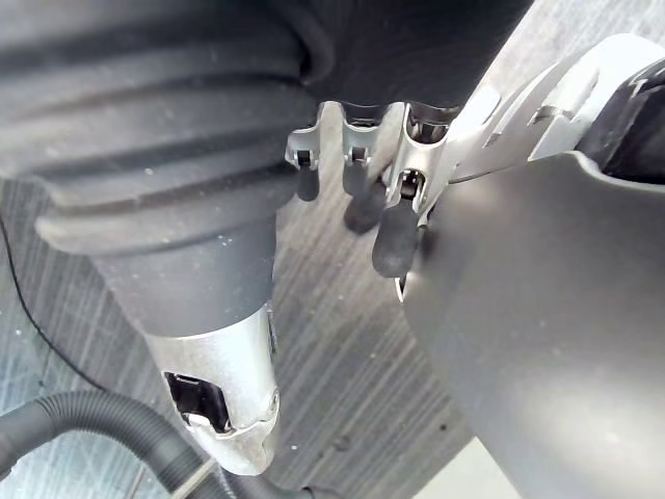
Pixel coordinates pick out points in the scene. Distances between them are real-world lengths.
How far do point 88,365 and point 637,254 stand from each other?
3.410 feet

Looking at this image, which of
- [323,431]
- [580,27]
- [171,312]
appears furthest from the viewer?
[323,431]

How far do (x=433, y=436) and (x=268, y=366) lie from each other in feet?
2.725

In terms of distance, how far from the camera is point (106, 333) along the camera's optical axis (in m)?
0.777

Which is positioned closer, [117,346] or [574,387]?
[574,387]

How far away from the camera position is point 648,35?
0.485m

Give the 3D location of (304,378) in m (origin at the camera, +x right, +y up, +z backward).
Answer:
(-0.045, -0.276, -0.742)

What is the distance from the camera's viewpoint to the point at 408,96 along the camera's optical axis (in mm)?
75

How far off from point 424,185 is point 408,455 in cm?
83.1

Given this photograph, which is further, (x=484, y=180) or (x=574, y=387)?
(x=484, y=180)

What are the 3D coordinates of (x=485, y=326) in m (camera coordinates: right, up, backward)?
(0.046, -0.019, -0.089)

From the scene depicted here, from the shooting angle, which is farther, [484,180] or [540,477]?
[484,180]

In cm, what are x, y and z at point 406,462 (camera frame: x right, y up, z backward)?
(20.2, -49.2, -77.5)

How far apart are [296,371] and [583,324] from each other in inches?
28.55

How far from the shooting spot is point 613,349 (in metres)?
0.061

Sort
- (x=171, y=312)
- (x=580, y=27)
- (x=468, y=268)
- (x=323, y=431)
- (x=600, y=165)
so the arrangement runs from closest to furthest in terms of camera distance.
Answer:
(x=171, y=312)
(x=600, y=165)
(x=468, y=268)
(x=580, y=27)
(x=323, y=431)

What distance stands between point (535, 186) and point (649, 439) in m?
0.063

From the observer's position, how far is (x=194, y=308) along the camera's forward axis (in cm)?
4.8

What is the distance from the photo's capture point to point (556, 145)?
0.094 m

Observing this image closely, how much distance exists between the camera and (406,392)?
72.0 centimetres

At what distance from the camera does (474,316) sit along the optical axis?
0.094 meters

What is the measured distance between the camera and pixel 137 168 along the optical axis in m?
0.039
